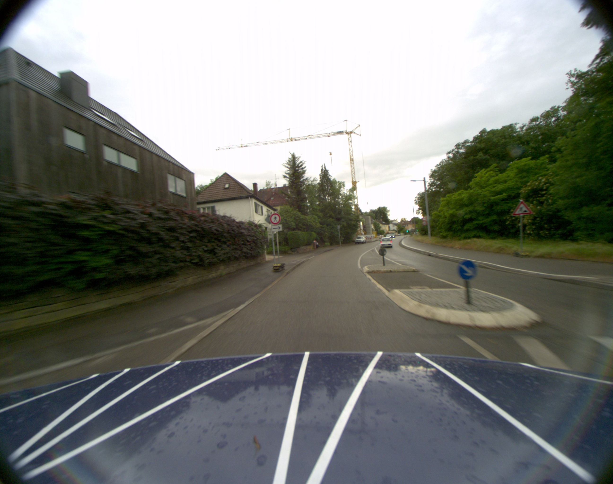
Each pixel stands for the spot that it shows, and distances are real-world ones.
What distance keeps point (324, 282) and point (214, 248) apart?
187 inches

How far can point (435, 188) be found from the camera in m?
48.4

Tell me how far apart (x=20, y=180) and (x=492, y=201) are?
91.2ft

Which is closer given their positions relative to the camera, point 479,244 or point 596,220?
point 596,220

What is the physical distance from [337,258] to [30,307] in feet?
54.1

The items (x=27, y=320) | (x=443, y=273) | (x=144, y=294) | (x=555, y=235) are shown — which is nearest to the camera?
(x=27, y=320)

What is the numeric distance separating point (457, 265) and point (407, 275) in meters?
5.08

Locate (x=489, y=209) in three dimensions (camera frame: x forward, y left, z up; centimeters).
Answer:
(1924, -1629, 316)

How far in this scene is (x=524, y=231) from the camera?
696 inches

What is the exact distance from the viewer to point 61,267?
13.7 ft

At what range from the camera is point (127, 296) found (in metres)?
5.38

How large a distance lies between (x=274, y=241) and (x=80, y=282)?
2200 cm

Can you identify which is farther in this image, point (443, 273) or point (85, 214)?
point (443, 273)

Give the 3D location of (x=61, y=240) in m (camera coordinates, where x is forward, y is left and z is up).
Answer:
(4.27, 4.88, 0.07)

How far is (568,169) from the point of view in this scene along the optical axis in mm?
13208

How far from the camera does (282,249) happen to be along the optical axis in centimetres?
2566

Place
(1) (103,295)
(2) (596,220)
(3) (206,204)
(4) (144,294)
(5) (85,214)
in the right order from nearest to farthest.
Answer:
(5) (85,214) → (1) (103,295) → (4) (144,294) → (2) (596,220) → (3) (206,204)

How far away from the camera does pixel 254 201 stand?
1016 inches

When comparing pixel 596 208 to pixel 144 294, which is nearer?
pixel 144 294

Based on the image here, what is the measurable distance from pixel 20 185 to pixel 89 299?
7148 millimetres

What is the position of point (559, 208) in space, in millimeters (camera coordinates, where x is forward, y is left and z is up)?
(12794, -14969, 2161)

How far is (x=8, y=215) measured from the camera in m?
3.82

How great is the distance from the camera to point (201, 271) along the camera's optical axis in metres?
8.50
